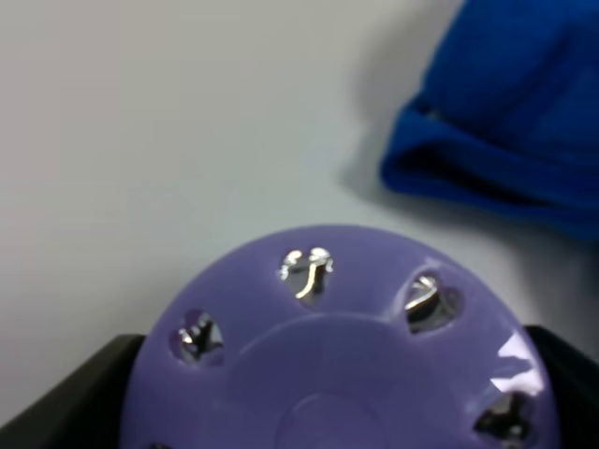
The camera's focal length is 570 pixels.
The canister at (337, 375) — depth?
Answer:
0.078 meters
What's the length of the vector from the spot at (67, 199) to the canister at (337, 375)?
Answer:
0.124 meters
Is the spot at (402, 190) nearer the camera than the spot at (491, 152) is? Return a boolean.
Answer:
false
